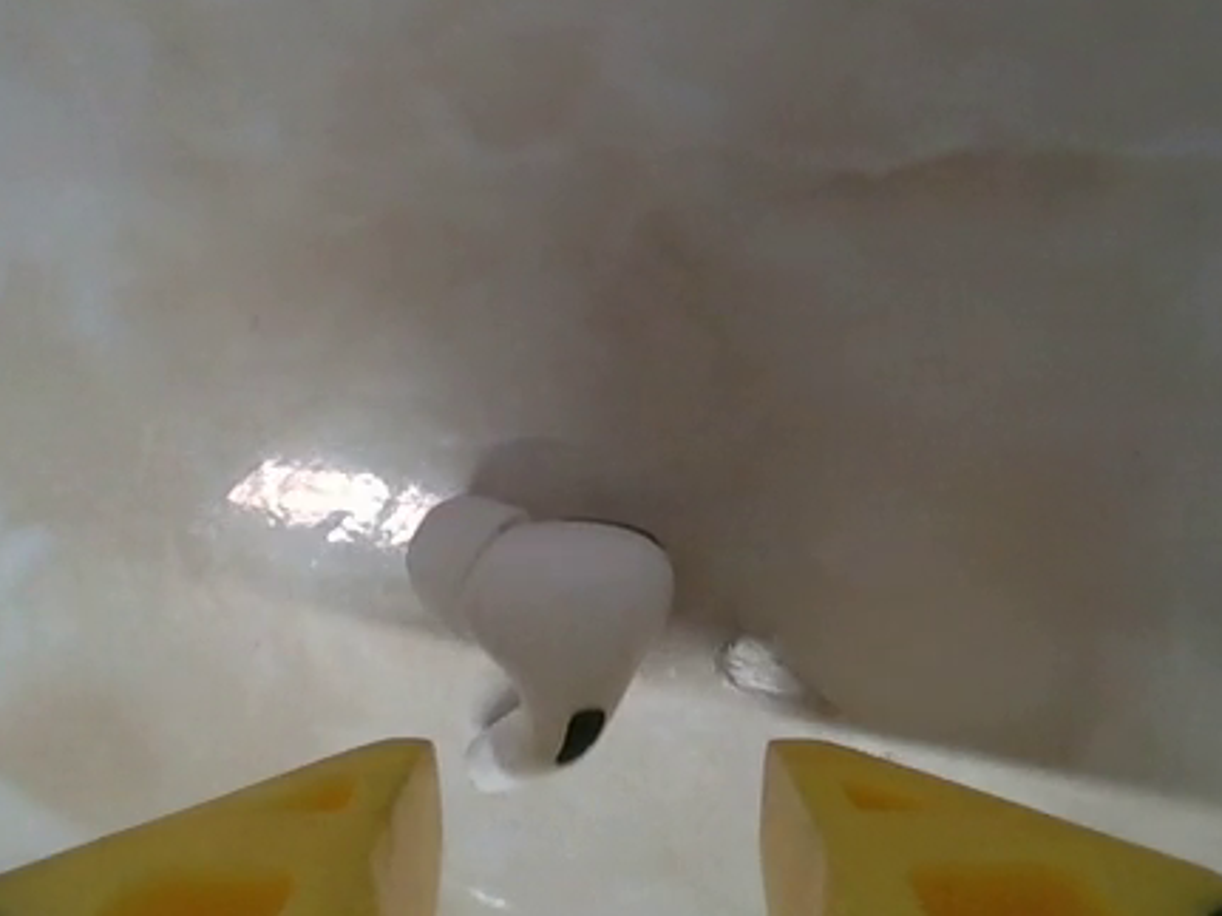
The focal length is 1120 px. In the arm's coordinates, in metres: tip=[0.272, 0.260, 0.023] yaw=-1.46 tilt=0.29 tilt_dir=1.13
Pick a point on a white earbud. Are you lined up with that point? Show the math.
White earbud: pixel (559, 599)
Going straight down, the gripper lands at: (632, 715)
Gap right in the image: about -0.006 m
Gap up in the image: about 0.014 m
Image right, in the arm's axes = (cos(yaw), sin(yaw)) = (cos(-1.46), sin(-1.46)) = (0.111, -0.994)
Image up, in the arm's axes = (-sin(yaw), cos(yaw)) = (0.994, 0.111)
Move = gap right * image right + gap up * image up = -0.006 * (0.111, -0.994) + 0.014 * (0.994, 0.111) = (0.013, 0.008) m
New position = tip + move = (0.272, 0.260) + (0.013, 0.008) = (0.285, 0.268) m
Distance to move = sqrt(0.013^2 + 0.008^2) = 0.015 m
Lined up (within 0.02 m)? 0.015 < 0.02, so yes
